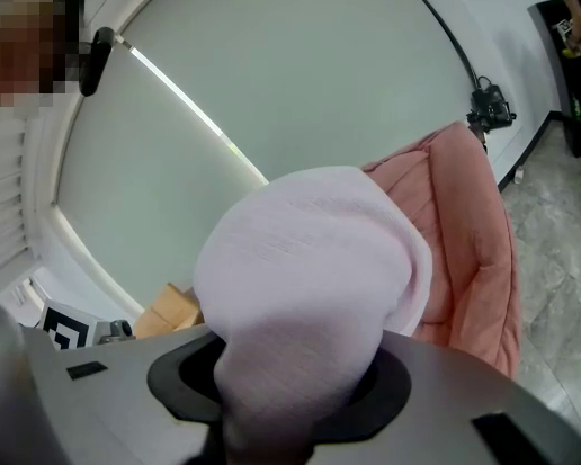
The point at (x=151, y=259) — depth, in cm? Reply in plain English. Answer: 107.1 centimeters.
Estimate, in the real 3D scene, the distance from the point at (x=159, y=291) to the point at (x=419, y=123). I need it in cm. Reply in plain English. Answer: About 226.2 centimeters.
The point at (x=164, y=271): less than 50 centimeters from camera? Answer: no
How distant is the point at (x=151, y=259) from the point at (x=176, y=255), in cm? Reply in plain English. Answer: Close to 25.3 centimeters.
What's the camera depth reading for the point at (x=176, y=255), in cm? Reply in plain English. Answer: Around 106.7 centimeters.
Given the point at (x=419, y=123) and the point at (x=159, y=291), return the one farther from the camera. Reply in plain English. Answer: The more distant is the point at (x=159, y=291).
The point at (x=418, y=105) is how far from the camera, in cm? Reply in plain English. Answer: The camera is 73.0 centimeters from the point at (x=418, y=105).
